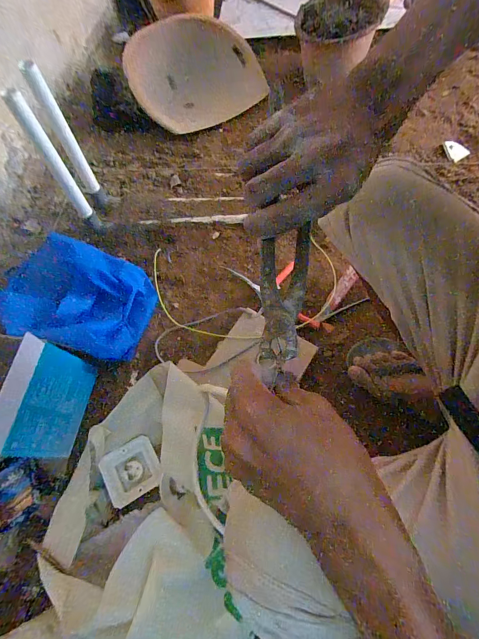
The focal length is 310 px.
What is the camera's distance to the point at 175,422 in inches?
20.44

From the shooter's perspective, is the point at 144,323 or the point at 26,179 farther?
the point at 26,179

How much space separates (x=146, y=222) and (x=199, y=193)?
0.566 ft

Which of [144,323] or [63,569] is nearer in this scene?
[63,569]

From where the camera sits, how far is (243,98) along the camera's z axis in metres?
1.313

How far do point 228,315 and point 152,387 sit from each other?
0.747 feet

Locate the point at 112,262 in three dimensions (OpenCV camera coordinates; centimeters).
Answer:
(-30.1, -13.5, 74.5)

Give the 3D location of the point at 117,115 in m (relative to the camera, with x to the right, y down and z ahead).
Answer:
(-0.424, -0.707, 1.090)

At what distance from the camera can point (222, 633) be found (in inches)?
15.27

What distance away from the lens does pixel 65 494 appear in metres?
0.488

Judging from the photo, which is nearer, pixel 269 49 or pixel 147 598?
pixel 147 598

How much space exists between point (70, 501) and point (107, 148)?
99.1 centimetres

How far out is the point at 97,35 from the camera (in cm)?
121.1

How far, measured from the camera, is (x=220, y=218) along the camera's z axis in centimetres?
81.1

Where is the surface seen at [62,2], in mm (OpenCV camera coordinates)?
(-603, -1077, 1067)

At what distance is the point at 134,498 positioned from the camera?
52.1 cm

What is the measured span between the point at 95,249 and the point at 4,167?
0.349 metres

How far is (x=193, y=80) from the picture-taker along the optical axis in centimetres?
123.0

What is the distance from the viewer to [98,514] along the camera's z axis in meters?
0.489

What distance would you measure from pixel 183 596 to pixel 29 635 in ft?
0.562

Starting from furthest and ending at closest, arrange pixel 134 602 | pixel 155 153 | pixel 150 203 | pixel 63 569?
1. pixel 155 153
2. pixel 150 203
3. pixel 63 569
4. pixel 134 602

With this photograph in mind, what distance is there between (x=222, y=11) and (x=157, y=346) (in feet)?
4.940

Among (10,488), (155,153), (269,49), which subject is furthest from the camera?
(269,49)
